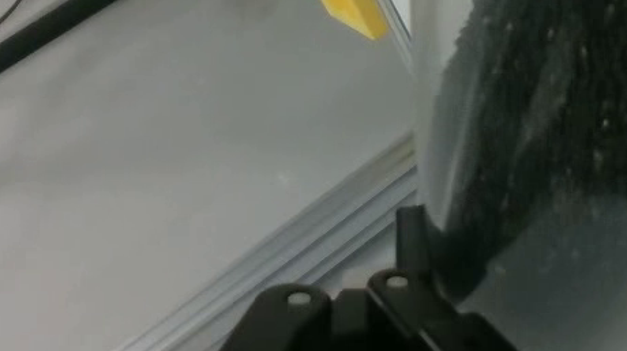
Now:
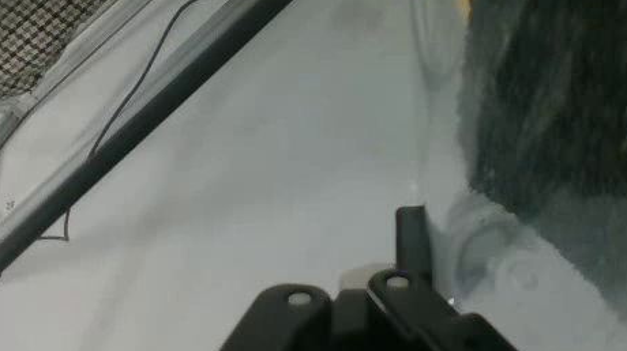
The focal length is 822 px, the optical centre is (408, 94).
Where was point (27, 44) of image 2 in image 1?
out of view
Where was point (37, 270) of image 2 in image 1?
out of view
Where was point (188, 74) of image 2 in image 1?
[61, 12]
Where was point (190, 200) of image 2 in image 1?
[39, 160]
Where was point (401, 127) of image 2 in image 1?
[277, 115]
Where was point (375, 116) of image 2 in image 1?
[252, 101]
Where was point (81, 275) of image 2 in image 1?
out of view
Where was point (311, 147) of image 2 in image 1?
[180, 123]
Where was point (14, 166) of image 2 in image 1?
out of view
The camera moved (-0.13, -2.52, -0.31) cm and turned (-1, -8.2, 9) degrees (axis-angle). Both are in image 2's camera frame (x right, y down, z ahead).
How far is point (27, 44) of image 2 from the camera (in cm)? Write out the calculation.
In image 1: out of view, so can't triangulate
Depth by eye ≈ 178.5 cm
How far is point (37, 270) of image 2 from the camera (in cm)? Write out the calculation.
In image 1: out of view, so can't triangulate
Depth by eye ≈ 166.6 cm
